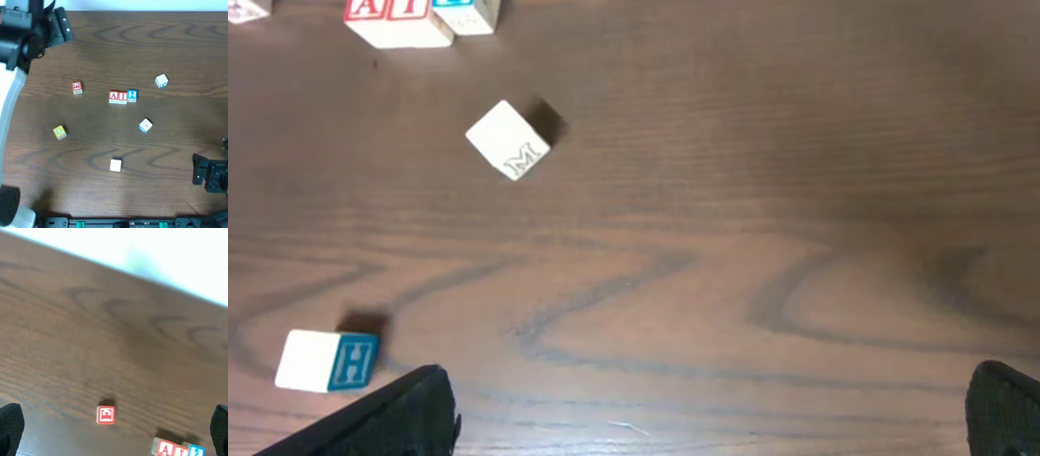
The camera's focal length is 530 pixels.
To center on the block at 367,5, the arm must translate left.
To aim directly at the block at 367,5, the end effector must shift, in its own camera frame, up.
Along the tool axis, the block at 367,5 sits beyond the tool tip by two hundred ninety-two millimetres.
